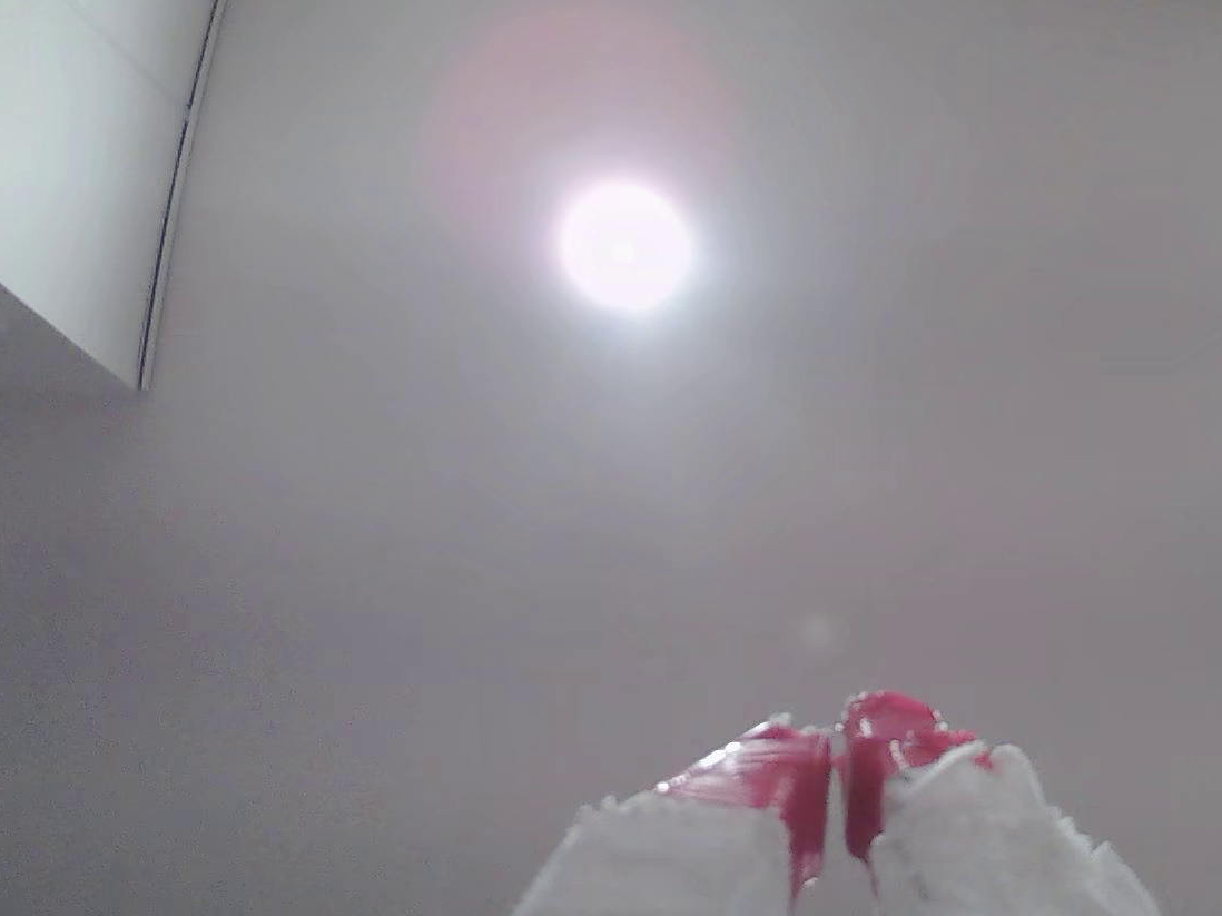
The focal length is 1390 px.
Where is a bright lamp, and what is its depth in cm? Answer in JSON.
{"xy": [623, 247], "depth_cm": 148.8}
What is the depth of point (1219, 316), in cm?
148.5
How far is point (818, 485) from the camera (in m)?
1.432
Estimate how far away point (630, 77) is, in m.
1.533
